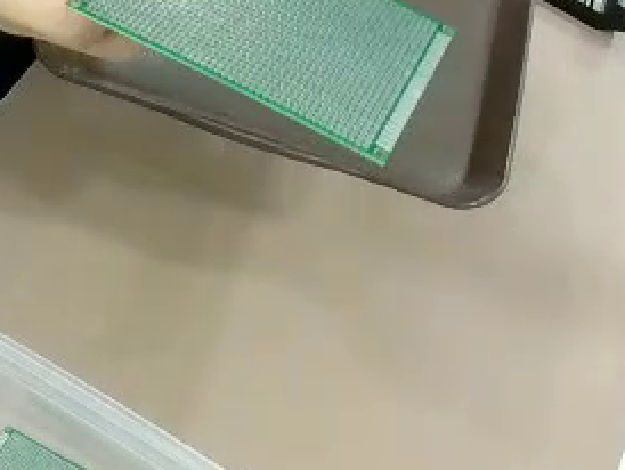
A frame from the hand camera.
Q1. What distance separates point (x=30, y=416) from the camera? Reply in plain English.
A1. 532 mm, roughly.

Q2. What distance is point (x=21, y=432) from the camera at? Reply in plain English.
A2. Estimated at 524 mm.

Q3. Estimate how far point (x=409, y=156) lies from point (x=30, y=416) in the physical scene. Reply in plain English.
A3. Close to 307 mm.

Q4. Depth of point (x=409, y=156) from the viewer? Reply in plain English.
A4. 487 mm, roughly.

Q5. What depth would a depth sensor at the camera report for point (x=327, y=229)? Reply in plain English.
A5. Depth: 661 mm.

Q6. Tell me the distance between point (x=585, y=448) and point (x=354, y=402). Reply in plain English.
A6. I get 200 mm.

